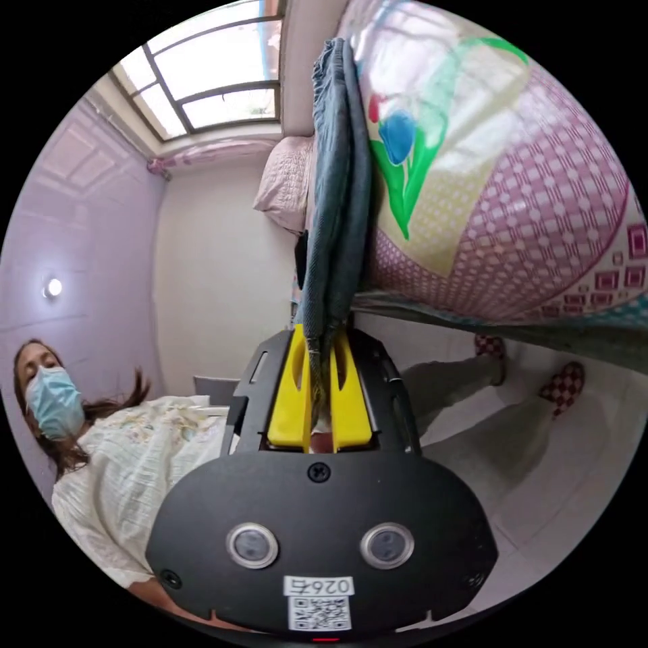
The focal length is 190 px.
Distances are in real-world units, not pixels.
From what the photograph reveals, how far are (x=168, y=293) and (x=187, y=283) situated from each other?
360mm

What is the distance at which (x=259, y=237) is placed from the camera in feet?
6.989

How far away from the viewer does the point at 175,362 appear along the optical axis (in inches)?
90.92

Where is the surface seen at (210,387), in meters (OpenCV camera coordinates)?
(-1.615, 0.813, 2.330)

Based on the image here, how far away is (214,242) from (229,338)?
1.268 m

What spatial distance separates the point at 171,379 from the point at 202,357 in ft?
2.648

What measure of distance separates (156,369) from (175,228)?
81.73 inches

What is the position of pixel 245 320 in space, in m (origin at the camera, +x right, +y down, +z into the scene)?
(-1.029, -0.106, 2.336)

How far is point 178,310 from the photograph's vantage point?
215.6 centimetres

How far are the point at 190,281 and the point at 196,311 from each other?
405 millimetres

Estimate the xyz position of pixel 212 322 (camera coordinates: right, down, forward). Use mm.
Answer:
(-1482, -90, 2270)

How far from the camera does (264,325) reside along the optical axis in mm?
2384

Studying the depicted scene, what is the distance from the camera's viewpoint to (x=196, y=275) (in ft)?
6.915

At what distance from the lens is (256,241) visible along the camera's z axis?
2.136 m

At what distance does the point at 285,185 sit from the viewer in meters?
1.530

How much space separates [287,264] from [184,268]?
141.0cm

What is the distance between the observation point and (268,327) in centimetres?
239.9

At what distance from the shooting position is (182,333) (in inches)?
87.92
